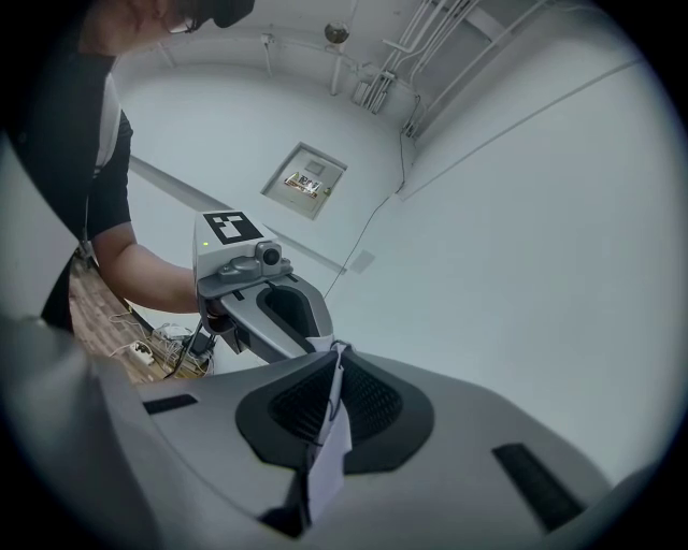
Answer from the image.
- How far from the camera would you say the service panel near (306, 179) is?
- About 119.0 centimeters from the camera.
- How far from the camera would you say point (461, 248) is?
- About 42.8 centimeters from the camera.
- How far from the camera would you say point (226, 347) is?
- About 110.6 centimeters from the camera.
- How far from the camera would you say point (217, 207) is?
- About 112.7 centimeters from the camera.
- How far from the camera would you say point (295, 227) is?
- About 115.2 centimeters from the camera.
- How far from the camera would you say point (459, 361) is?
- About 28.1 centimeters from the camera.
